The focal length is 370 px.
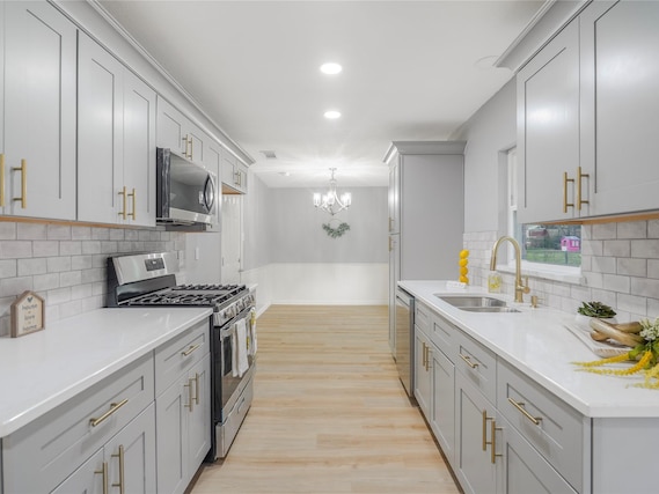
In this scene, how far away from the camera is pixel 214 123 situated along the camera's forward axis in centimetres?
333

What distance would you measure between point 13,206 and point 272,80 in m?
2.00

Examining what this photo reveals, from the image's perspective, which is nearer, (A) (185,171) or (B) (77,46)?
(B) (77,46)

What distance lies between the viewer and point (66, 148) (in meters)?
1.50

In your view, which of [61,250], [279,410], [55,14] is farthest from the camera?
[279,410]

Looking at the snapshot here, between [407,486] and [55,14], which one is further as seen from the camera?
[407,486]

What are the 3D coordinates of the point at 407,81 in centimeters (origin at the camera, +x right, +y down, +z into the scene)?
(58, -125, 279)

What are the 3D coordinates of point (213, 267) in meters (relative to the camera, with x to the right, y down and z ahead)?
(-1.24, 0.22, 3.97)

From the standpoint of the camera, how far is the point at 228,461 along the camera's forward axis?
89.5 inches

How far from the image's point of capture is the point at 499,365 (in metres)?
1.41

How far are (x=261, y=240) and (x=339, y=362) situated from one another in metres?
3.35

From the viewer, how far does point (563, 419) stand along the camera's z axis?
1.02 m

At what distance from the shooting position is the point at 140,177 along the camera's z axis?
6.81 ft

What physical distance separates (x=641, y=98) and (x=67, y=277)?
8.33 feet

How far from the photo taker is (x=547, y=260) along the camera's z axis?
2551 millimetres

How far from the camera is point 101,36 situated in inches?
67.6

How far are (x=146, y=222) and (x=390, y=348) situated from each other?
10.2 feet

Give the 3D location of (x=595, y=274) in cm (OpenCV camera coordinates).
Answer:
(133, 14, 184)

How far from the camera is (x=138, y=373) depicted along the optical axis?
142 centimetres

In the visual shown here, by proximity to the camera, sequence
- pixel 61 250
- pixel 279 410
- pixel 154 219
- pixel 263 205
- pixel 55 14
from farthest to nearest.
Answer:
pixel 263 205 → pixel 279 410 → pixel 154 219 → pixel 61 250 → pixel 55 14

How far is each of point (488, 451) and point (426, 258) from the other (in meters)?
2.49

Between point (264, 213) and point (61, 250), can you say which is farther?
point (264, 213)

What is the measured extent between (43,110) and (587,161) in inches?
80.9
